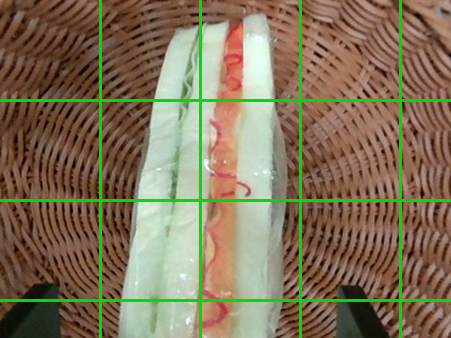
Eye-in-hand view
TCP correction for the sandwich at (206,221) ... 0.002 m to the right; 0.024 m up
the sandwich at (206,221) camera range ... 0.164 m
